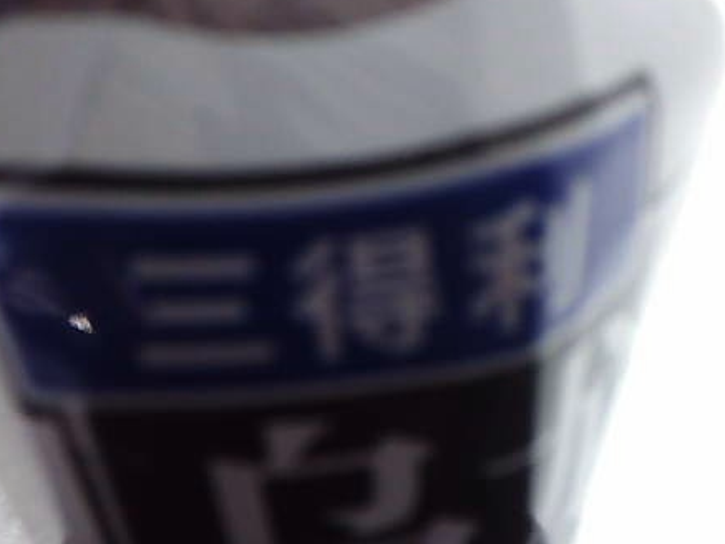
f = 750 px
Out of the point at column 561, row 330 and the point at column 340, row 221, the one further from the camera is the point at column 561, row 330.
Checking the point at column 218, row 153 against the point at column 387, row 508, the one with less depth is the point at column 387, row 508.
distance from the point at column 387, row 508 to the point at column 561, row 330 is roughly two hundred sixteen millimetres
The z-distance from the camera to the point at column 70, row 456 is one hundred thirty-seven millimetres.
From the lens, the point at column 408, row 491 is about ninety-four millimetres away.
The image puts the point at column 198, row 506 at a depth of one hundred ten millimetres.
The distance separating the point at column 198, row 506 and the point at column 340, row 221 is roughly fifty-six millimetres.
